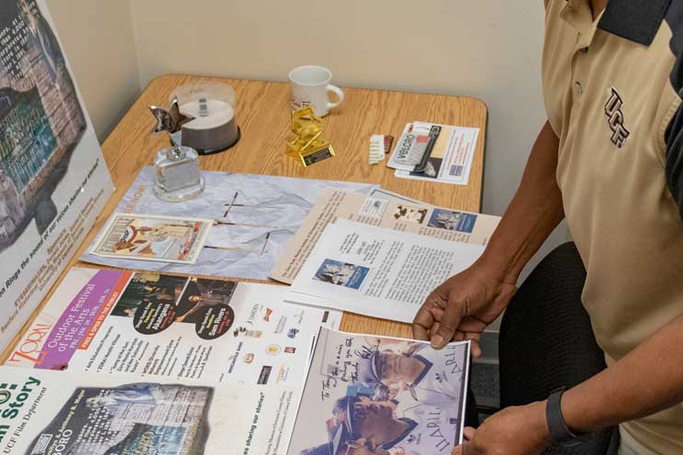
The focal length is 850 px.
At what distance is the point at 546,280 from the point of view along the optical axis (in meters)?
1.30

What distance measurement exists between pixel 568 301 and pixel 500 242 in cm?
13

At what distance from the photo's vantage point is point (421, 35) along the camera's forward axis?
187cm

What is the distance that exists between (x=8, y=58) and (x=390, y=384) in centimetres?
73

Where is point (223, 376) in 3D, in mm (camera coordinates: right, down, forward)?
(-159, 200, 1139)

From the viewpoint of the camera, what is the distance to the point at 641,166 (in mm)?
881

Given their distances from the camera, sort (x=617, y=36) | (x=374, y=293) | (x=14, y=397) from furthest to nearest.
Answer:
(x=374, y=293), (x=14, y=397), (x=617, y=36)

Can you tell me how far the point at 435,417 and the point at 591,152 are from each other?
0.38 m

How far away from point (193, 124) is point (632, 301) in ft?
3.15

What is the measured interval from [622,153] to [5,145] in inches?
33.2

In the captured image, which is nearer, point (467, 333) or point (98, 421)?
point (98, 421)

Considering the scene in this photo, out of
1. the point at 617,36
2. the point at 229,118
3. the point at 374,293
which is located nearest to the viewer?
the point at 617,36

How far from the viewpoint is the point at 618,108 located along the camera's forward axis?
36.0 inches

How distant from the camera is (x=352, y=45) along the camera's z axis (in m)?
1.91

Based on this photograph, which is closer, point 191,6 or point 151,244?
point 151,244

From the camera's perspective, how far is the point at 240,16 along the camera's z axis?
1.90m

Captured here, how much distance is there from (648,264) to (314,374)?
44cm

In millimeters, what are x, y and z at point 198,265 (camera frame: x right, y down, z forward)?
(-232, 62, 1369)

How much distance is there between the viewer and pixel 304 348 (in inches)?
46.8

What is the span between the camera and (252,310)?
126 cm

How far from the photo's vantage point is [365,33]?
6.20 ft

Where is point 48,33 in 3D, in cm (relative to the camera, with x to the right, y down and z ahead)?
(-48, -32, 135)

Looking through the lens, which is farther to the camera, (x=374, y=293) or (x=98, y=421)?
(x=374, y=293)
